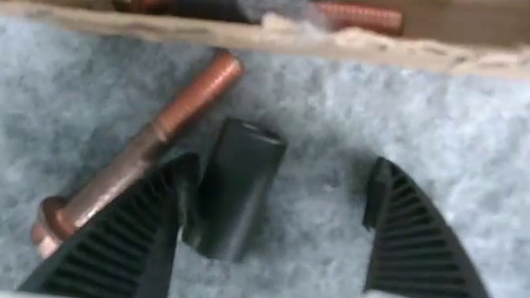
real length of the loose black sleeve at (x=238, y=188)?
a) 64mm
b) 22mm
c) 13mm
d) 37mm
d)
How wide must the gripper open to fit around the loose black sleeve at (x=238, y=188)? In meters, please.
0.017m
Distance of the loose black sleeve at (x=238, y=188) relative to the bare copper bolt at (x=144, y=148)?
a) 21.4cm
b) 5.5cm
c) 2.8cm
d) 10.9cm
c)
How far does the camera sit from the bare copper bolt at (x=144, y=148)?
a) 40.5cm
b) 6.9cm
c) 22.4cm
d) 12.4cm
d)
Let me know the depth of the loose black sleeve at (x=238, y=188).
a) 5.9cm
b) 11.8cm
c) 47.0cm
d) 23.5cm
b)
